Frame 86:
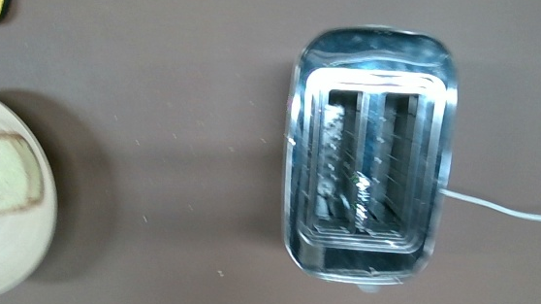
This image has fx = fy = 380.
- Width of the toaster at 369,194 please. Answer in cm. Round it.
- Approx. 16cm.
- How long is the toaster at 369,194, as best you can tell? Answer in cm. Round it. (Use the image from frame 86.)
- Approx. 25cm.
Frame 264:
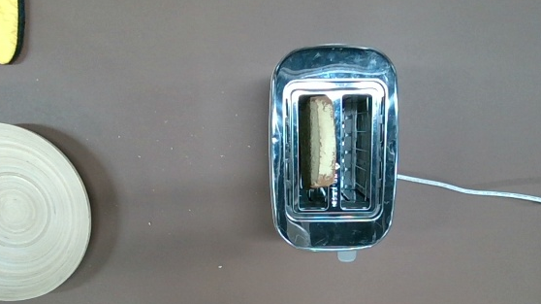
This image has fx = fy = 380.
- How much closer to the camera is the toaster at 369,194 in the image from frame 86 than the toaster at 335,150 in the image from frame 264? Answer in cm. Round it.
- 8cm.
